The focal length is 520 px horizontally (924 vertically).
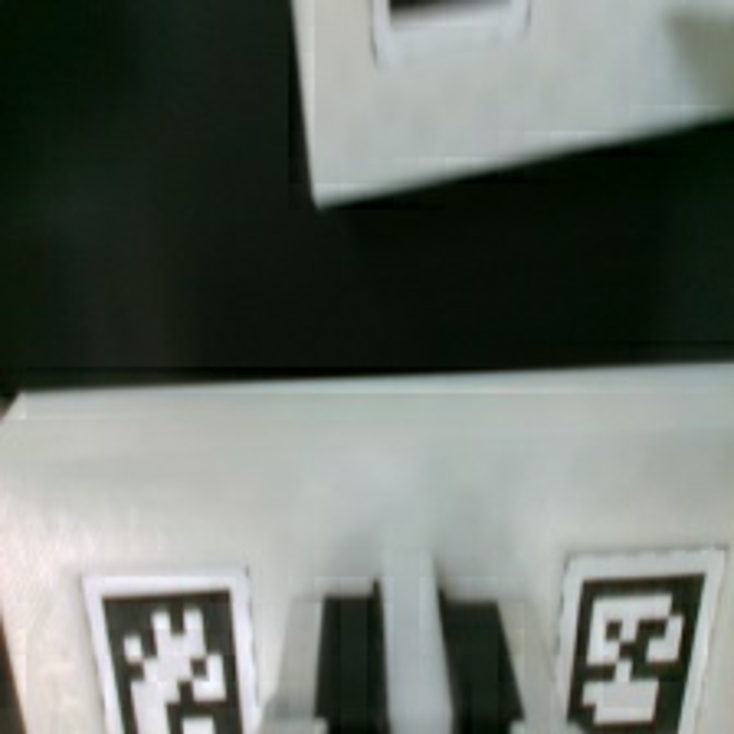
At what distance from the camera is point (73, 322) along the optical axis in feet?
0.348

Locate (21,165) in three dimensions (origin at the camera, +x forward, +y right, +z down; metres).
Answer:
(0.098, -0.067, -0.021)

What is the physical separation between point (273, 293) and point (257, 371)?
0.011 metres

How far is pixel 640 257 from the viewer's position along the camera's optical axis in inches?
4.15

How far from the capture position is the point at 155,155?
9.9 cm

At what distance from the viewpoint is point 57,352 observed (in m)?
0.107

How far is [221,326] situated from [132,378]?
2.0 cm

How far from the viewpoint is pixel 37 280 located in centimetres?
10.4

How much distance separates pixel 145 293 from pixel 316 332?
0.034 metres

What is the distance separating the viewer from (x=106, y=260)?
0.103 m

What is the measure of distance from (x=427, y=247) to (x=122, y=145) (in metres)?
0.059

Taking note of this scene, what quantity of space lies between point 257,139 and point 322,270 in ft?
0.062

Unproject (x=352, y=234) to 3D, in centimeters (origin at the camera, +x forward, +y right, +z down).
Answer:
(10.3, -0.4, -1.4)

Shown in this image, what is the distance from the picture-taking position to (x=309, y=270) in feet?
0.344

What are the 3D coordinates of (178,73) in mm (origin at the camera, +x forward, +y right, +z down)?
(95, -36, -30)

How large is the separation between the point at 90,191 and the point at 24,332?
23mm

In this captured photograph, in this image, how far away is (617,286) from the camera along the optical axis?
0.351ft

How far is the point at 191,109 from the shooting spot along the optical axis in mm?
97
